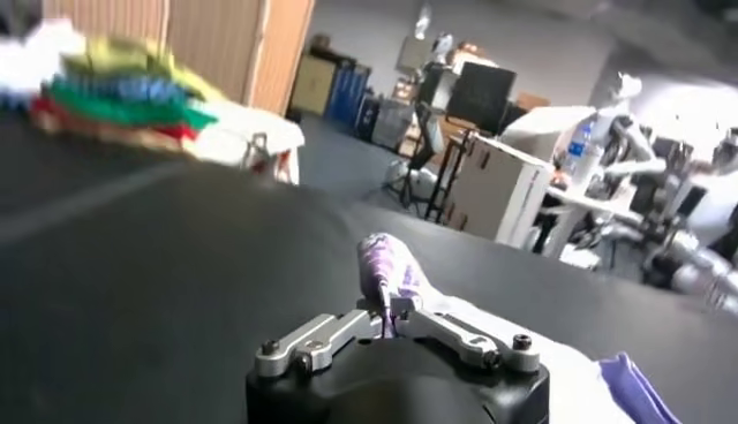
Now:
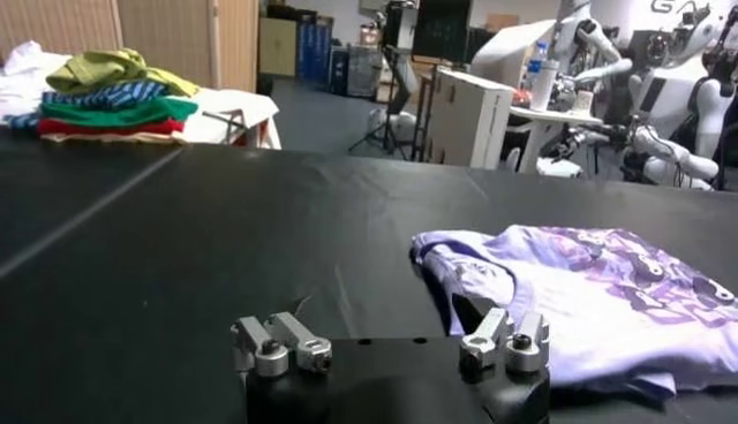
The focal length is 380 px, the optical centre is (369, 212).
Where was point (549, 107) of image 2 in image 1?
[586, 193]
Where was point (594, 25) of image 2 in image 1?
[631, 122]
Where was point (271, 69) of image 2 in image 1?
[302, 103]
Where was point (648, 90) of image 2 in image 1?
[687, 195]
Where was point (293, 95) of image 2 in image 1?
[318, 132]
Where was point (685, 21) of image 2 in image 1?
[731, 136]
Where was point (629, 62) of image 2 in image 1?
[662, 163]
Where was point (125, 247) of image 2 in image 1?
[59, 281]
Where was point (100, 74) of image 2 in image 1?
[118, 65]
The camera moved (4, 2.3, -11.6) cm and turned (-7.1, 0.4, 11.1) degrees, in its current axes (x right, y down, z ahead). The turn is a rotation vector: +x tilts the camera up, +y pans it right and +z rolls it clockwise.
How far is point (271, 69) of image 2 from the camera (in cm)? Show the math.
Same point in image 1: (302, 103)
Lens distortion: small
With the camera's turn undone = (302, 103) rotated by (7.1, -0.4, -11.1) degrees = (271, 66)
Parallax in y = 66 - 69 = -3 px, too small to triangulate
Depth by eye ≈ 720.6 cm
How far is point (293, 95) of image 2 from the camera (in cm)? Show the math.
Same point in image 1: (318, 132)
Lens distortion: small
With the camera's turn undone = (318, 132) rotated by (7.1, -0.4, -11.1) degrees = (294, 94)
Parallax in x = 294 - 293 = 1 px, too small to triangulate
Depth by eye ≈ 576.0 cm
